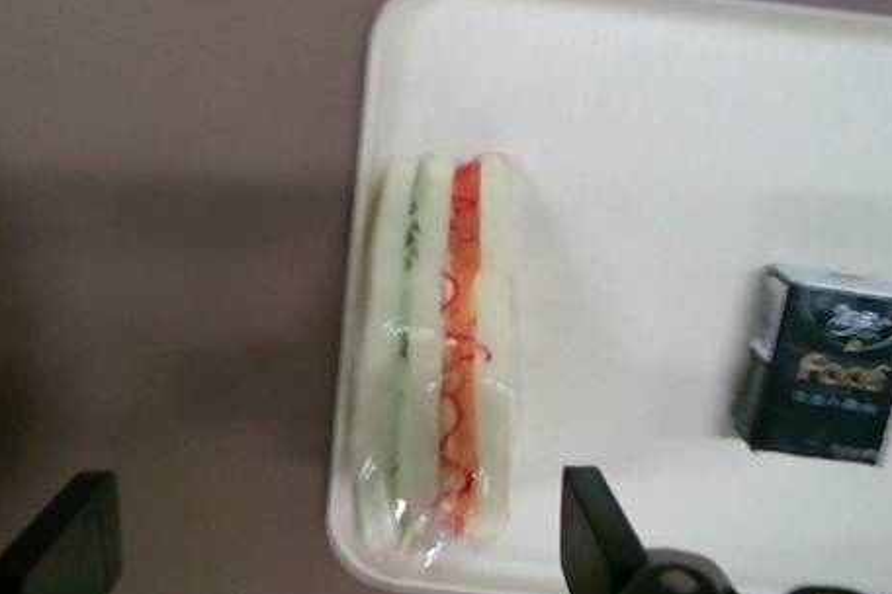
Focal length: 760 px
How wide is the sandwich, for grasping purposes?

About 53 mm across.

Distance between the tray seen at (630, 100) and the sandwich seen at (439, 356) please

Around 129 mm.

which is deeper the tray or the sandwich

The tray is further away.

